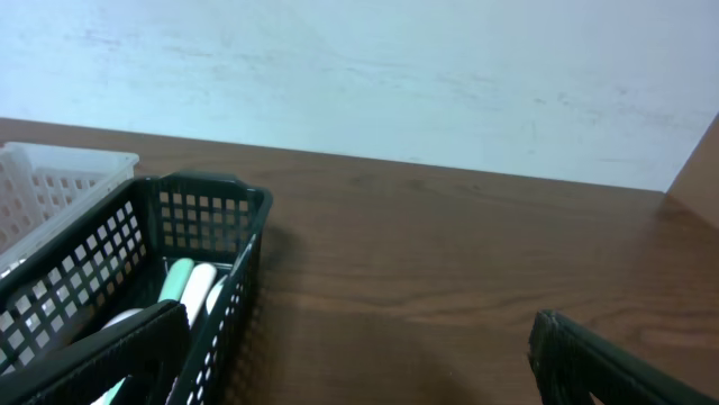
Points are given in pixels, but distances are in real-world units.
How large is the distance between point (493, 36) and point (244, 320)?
500 mm

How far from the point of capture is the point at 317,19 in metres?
0.517

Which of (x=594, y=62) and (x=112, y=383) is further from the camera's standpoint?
(x=594, y=62)

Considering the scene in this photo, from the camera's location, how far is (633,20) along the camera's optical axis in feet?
1.685

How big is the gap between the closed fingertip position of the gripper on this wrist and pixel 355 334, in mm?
225

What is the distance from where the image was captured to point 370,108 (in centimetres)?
58.6

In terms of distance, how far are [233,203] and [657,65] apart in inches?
25.15

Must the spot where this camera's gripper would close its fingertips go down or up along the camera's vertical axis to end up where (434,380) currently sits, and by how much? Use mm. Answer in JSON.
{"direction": "down", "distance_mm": 102}

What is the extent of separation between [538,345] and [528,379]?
0.238m

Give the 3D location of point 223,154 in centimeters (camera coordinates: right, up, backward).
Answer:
(-21.2, 7.3, -58.0)

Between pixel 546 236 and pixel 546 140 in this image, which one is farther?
pixel 546 140

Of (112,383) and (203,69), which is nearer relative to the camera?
(112,383)

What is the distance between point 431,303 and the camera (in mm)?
348

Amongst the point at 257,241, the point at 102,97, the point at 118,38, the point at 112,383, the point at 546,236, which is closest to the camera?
the point at 112,383

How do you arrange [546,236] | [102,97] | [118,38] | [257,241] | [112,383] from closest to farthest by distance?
[112,383]
[257,241]
[546,236]
[118,38]
[102,97]

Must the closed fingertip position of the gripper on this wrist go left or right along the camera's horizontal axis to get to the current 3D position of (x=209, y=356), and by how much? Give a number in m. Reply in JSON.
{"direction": "left", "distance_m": 0.087}

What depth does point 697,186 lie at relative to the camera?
597 mm

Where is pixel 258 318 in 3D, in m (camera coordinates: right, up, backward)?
(-0.083, -0.100, -0.309)

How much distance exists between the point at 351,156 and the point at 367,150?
0.102 ft

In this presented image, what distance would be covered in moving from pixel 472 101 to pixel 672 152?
1.190 ft

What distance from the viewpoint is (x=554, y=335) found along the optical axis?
8.5 centimetres

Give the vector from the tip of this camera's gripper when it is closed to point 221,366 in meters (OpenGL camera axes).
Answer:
(-0.093, -0.080, -0.158)

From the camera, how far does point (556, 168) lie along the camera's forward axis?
0.633m

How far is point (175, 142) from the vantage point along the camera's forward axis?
0.604 m

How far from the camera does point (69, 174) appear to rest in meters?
0.339

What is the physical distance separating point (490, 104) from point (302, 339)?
1.527ft

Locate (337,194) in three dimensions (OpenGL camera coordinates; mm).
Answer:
(-26, 10, -512)
